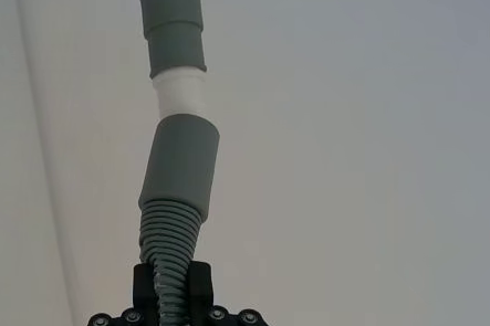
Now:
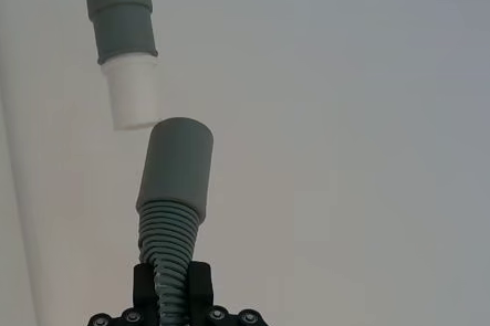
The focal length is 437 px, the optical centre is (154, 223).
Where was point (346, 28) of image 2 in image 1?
[368, 41]
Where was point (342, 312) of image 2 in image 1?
[376, 318]
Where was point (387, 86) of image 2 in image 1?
[411, 95]
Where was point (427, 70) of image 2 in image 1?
[450, 78]
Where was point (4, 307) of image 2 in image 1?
[53, 315]
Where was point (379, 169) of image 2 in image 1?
[407, 176]
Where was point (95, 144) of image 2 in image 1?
[127, 159]
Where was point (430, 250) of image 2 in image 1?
[463, 254]
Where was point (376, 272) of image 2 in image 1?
[409, 277]
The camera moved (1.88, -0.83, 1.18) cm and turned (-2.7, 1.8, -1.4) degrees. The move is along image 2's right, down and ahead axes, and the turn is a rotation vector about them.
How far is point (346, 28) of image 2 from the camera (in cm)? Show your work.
Same point in image 1: (368, 41)
Lens distortion: small
Corrected for the turn = (368, 41) rotated by (2.7, -1.8, 1.4) degrees = (360, 25)
Shift in x = 360 - 346 = 14 px
Pixels from centre = 360 - 154 = 206 px
Depth = (focal length * move right - pixels from centre * move ahead) / shift = (437 * 1.88 - 206 * 1.18) / 14 = (821.56 - 243.08) / 14 = 578.48 / 14 = 41.3 cm
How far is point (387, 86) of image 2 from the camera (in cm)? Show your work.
Same point in image 1: (411, 95)
Lens distortion: small
Corrected for the turn = (411, 95) rotated by (2.7, -1.8, 1.4) degrees = (400, 81)
Shift in x = 400 - 387 = 13 px
Pixels from centre = 400 - 154 = 246 px
Depth = (focal length * move right - pixels from centre * move ahead) / shift = (437 * 1.88 - 246 * 1.18) / 13 = (821.56 - 290.28) / 13 = 531.28 / 13 = 40.9 cm
